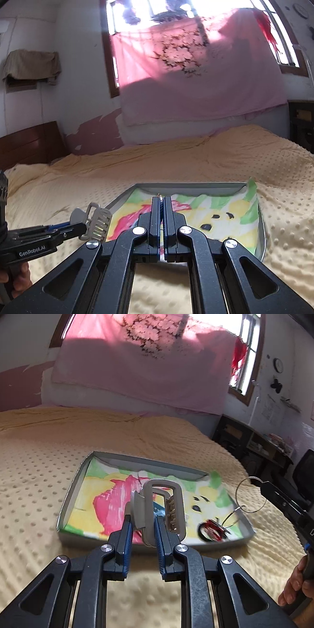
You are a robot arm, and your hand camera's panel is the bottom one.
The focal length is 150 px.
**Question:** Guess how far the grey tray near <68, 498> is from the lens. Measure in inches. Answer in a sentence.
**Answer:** The distance from the camera to the grey tray near <68, 498> is 7.7 in.

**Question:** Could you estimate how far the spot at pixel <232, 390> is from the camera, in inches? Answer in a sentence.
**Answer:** Measured from the camera, the spot at pixel <232, 390> is 43.2 in away.

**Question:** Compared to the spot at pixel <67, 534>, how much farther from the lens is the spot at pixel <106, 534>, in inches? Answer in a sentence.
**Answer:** From the camera, the spot at pixel <106, 534> is more distant than the spot at pixel <67, 534> by 2.1 in.

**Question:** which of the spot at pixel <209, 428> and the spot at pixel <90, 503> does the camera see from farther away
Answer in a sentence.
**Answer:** Between the spot at pixel <209, 428> and the spot at pixel <90, 503>, the more distant from the lens is the spot at pixel <209, 428>.

